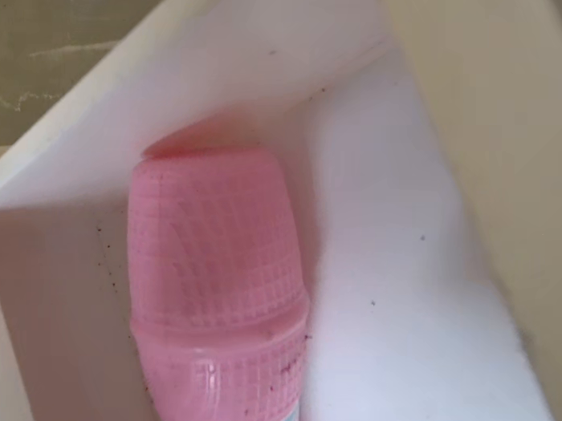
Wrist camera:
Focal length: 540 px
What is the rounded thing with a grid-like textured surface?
It looks like a pink plastic bottle or container, but its exact use isn't clear.
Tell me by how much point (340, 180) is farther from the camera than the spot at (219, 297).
2.1cm
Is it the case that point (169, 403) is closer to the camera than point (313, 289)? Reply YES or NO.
YES
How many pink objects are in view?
One
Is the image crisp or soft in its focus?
The image looks rather soft and slightly blurry.
